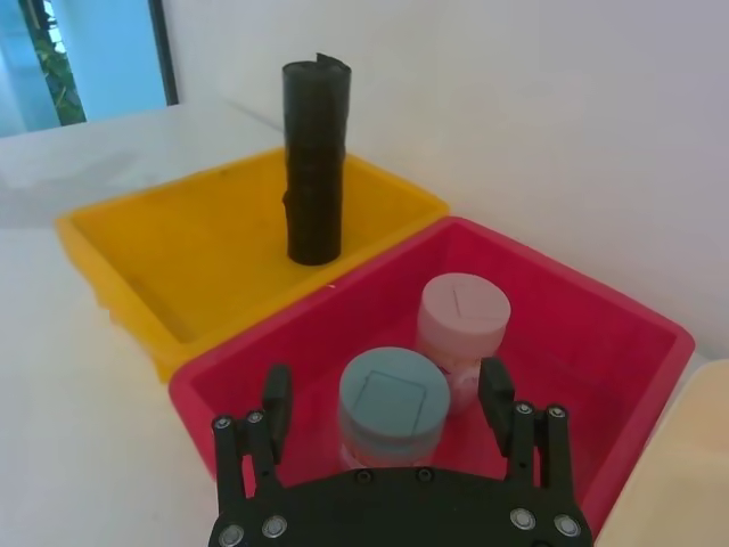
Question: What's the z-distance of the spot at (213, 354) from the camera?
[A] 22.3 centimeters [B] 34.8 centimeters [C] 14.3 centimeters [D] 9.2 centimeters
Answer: A

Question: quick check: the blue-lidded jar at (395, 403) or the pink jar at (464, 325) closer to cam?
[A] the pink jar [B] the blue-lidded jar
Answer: B

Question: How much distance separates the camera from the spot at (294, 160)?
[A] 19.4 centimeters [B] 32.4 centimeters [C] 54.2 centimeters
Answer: B

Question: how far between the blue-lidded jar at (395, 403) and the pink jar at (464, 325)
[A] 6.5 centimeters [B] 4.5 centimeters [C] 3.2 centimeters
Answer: A

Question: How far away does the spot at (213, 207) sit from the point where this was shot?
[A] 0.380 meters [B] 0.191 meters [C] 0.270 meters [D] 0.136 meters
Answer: A

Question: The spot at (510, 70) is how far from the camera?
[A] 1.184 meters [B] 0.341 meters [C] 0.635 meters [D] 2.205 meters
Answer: B

